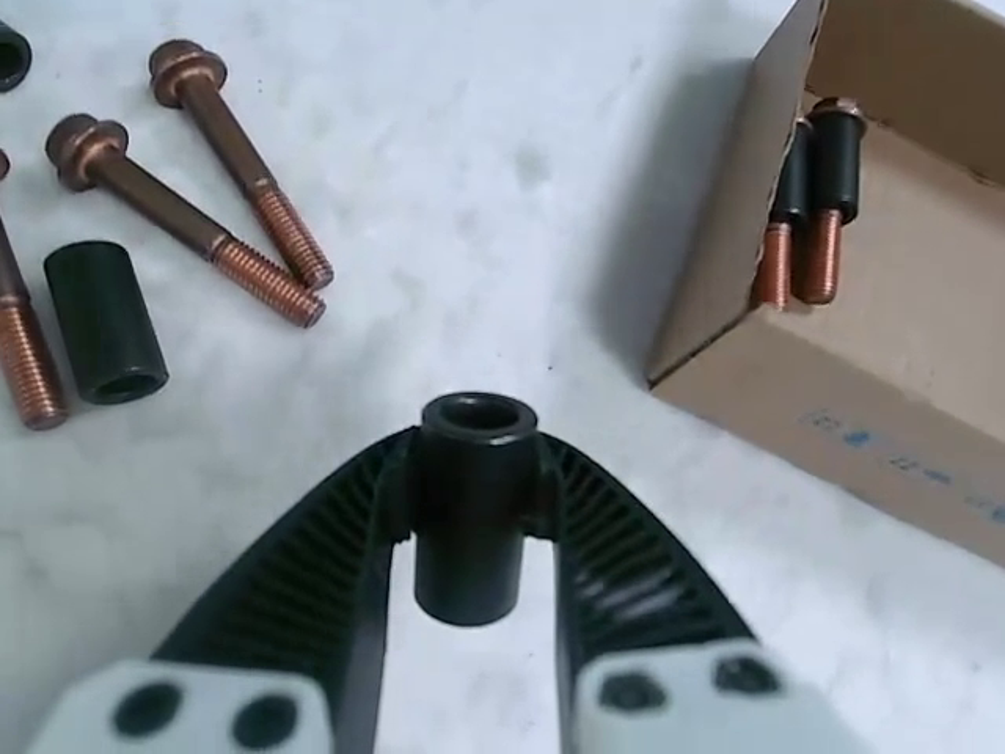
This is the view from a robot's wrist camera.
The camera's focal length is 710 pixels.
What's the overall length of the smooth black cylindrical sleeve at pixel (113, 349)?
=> Around 3.6 centimeters
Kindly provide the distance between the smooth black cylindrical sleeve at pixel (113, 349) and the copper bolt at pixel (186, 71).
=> Around 8.2 centimeters
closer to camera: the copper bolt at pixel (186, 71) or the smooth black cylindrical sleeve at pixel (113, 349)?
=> The smooth black cylindrical sleeve
